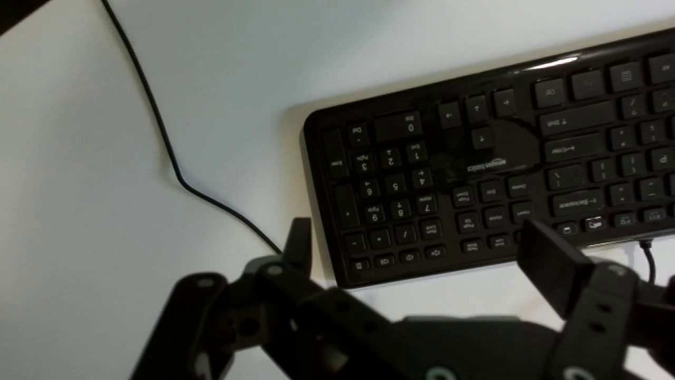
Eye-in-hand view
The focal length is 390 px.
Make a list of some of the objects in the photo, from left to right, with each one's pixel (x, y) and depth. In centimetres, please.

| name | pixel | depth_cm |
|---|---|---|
| black keyboard | [446, 176] | 27.6 |
| black cable | [645, 245] | 28.3 |

